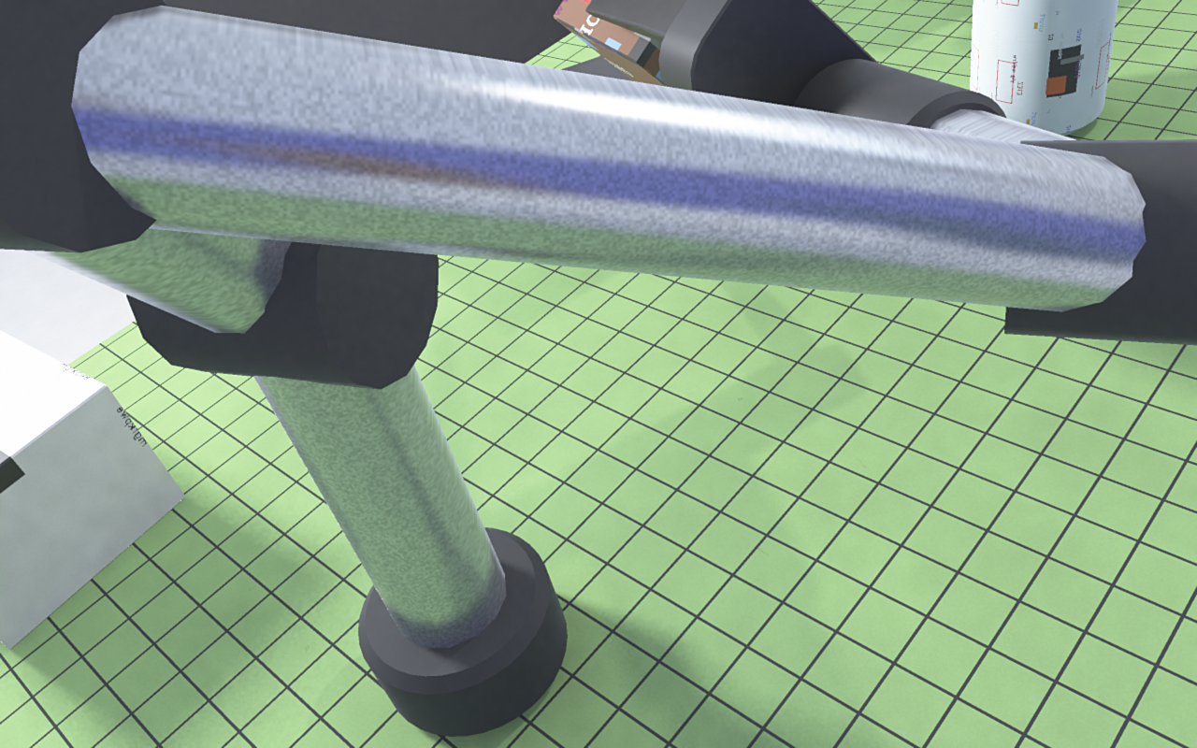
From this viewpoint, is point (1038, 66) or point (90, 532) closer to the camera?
point (90, 532)

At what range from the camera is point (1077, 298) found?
9.74 inches

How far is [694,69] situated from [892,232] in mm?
152

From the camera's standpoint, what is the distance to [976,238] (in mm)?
226

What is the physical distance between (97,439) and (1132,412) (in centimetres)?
41.5

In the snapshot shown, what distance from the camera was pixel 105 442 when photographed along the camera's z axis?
16.77 inches

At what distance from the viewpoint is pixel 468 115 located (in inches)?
7.30

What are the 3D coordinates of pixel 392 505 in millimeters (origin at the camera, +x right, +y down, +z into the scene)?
(-58, 37, 287)

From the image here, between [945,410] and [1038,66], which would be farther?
[1038,66]

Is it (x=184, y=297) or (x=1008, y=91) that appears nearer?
(x=184, y=297)

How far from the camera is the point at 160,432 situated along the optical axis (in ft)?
1.66

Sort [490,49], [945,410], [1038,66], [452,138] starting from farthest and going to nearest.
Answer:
[490,49]
[1038,66]
[945,410]
[452,138]

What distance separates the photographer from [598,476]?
16.65 inches

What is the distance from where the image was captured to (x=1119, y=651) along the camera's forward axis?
321 millimetres

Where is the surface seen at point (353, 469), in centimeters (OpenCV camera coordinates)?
(-6.6, 2.6, 27.5)

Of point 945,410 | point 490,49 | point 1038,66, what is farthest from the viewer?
point 490,49

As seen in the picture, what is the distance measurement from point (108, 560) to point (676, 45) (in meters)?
0.32

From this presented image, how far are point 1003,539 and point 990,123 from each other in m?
0.15

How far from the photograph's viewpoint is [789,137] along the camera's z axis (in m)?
0.21

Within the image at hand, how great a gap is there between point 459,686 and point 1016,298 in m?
0.20

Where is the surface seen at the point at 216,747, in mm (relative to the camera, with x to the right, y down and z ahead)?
(-136, 133, 362)

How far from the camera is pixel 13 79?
0.504 ft
